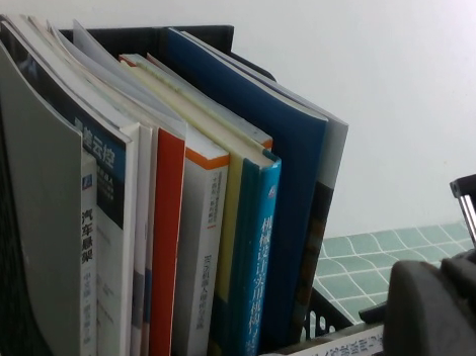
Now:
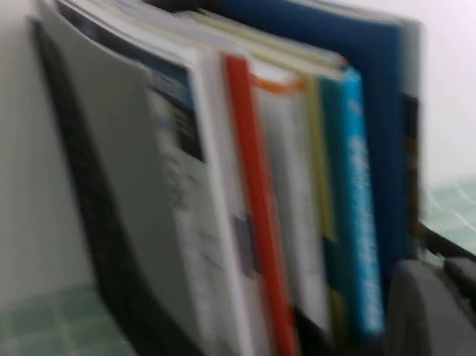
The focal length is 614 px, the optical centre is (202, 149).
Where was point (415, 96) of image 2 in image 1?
[328, 186]
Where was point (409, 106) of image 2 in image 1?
[321, 193]
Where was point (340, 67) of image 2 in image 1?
[266, 152]
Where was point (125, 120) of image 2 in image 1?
[47, 166]
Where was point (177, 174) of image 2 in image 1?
[91, 229]
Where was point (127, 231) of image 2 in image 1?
[29, 262]
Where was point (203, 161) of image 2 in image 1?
[120, 227]
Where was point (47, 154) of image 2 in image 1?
out of view
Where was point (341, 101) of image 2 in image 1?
[259, 185]
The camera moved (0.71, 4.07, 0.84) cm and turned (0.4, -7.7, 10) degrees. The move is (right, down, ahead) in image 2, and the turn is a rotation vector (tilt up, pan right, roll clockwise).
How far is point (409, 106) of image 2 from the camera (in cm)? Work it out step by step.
Match in image 1: (321, 193)
Lens distortion: small
With the camera's turn undone = (321, 193) rotated by (-0.4, 7.7, -10) degrees = (416, 169)
Parallax in y = 169 - 106 = 63 px
Pixels from centre = 169 - 149 = 20 px
Depth = (focal length * move down - pixels from centre * move ahead) / parallax = (614 * 4.07 - 20 * 0.84) / 63 = (2498.98 - 16.8) / 63 = 2482.18 / 63 = 39.4 cm
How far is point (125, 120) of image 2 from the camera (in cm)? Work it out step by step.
Match in image 1: (47, 166)
Lens distortion: small
With the camera's turn undone = (47, 166) rotated by (-0.4, 7.7, -10) degrees = (137, 189)
Parallax in y = 189 - 120 = 69 px
Pixels from centre = 189 - 149 = 40 px
Depth = (focal length * move down - pixels from centre * move ahead) / parallax = (614 * 4.07 - 40 * 0.84) / 69 = (2498.98 - 33.6) / 69 = 2465.38 / 69 = 35.7 cm
